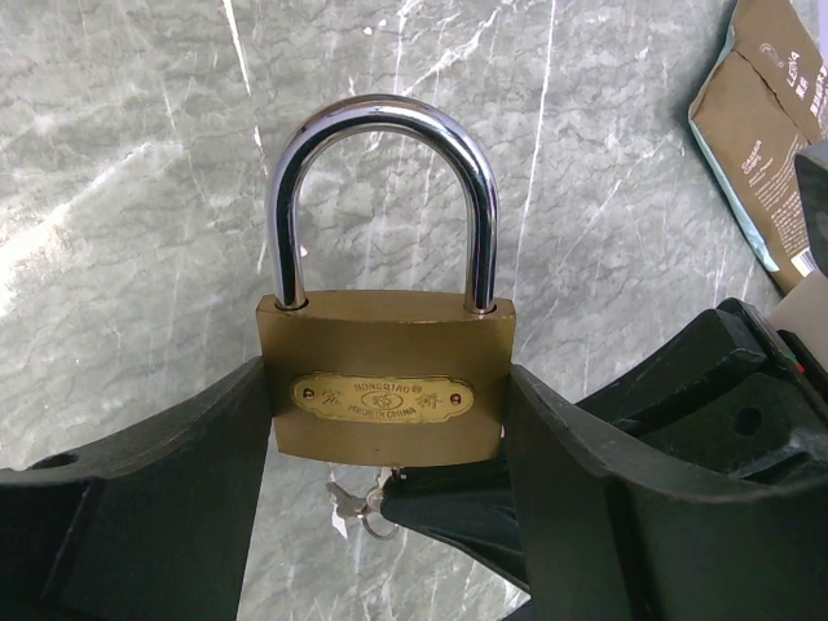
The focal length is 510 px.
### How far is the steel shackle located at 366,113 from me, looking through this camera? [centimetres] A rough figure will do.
About 12 centimetres from the camera.

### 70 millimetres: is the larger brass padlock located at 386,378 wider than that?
no

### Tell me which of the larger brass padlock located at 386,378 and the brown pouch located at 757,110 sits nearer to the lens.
That would be the larger brass padlock.

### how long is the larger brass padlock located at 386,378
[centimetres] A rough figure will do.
Roughly 10 centimetres.

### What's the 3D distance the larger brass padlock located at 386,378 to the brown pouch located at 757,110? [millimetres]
Roughly 434 millimetres in a straight line.

